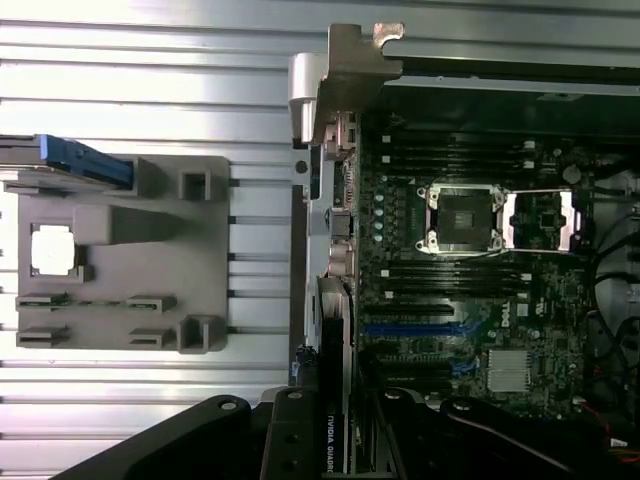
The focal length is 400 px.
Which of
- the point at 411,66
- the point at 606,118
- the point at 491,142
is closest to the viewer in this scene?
the point at 411,66

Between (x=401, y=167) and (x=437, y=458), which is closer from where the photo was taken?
(x=437, y=458)

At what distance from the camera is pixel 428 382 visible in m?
0.416

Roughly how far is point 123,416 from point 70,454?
2.79 inches

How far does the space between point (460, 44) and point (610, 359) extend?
0.377 metres

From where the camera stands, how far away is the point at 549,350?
1.382 feet

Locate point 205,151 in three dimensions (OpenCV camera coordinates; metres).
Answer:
(-0.122, -0.100, 0.421)

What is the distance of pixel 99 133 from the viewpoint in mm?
417

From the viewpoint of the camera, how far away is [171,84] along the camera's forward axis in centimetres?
41.7

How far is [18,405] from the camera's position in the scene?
0.423 metres

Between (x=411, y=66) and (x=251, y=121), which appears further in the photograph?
(x=251, y=121)

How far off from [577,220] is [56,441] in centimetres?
58.0

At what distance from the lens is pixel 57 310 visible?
41.4 centimetres

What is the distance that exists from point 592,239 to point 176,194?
448 millimetres

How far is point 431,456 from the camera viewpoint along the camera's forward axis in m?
0.077

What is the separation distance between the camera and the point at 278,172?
42.5 centimetres

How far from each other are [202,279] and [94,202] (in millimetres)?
139

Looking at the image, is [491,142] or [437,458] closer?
[437,458]

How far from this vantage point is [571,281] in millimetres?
420

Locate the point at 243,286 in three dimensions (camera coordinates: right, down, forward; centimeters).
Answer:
(-8.2, 4.6, 42.8)

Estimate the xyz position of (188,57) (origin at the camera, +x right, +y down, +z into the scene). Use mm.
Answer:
(-139, -200, 417)

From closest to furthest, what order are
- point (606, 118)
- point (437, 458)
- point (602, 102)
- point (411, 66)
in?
point (437, 458)
point (411, 66)
point (602, 102)
point (606, 118)

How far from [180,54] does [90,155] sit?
17.7 cm
